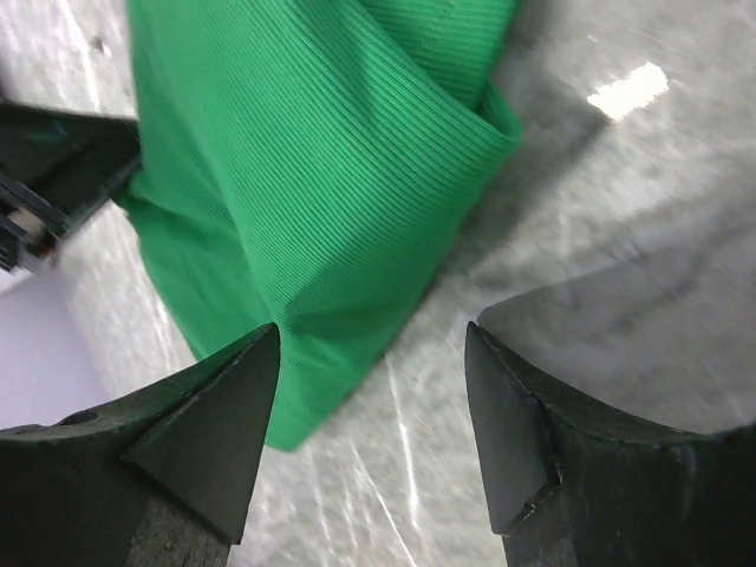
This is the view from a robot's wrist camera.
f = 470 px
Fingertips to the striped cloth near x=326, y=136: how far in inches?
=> 2.7 inches
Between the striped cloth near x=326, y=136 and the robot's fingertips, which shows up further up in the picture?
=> the striped cloth near x=326, y=136
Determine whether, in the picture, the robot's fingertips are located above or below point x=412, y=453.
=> above
